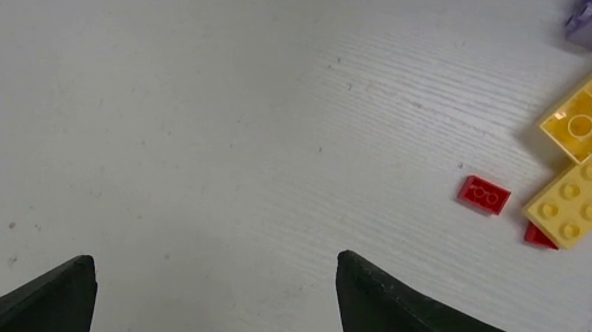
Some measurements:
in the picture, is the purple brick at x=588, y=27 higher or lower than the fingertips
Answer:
higher
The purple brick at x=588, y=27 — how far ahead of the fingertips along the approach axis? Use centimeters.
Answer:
15.5
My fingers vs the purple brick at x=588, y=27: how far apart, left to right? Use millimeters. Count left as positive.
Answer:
-200
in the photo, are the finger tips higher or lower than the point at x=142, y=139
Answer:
lower
